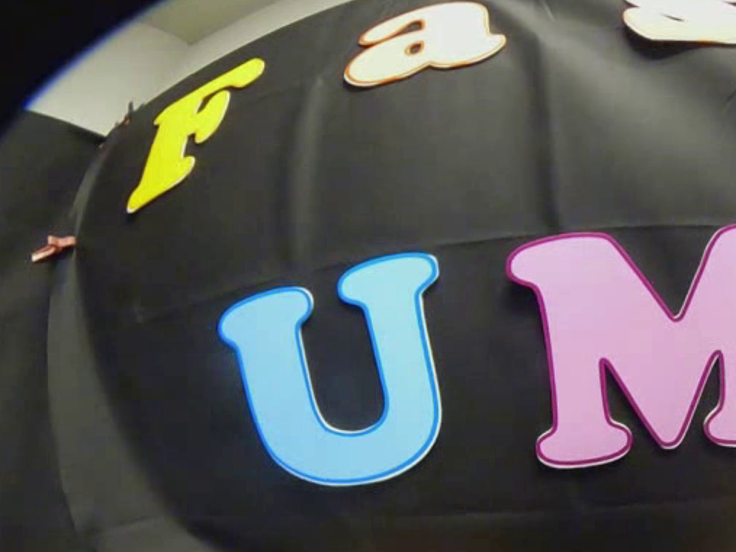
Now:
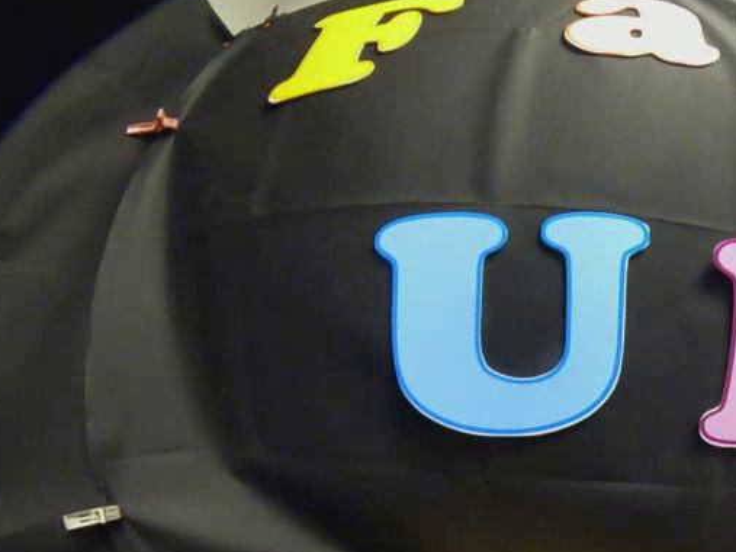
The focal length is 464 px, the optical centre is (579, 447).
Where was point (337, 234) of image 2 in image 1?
[194, 329]
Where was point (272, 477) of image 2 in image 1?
[214, 534]
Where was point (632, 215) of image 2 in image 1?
[419, 249]
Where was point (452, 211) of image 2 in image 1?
[267, 289]
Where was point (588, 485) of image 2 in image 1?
[451, 518]
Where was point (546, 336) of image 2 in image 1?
[369, 387]
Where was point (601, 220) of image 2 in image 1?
[389, 263]
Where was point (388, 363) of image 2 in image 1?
[256, 434]
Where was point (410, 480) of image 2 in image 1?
[308, 527]
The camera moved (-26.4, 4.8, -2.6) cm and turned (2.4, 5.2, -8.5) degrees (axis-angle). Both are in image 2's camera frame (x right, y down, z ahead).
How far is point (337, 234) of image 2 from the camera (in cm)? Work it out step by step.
Match in image 1: (194, 329)
Lens distortion: too large to triangulate
Depth by eye ~ 48.4 cm
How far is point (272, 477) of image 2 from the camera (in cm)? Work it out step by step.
Match in image 1: (214, 534)
Lens distortion: too large to triangulate
Depth by eye ~ 58.3 cm
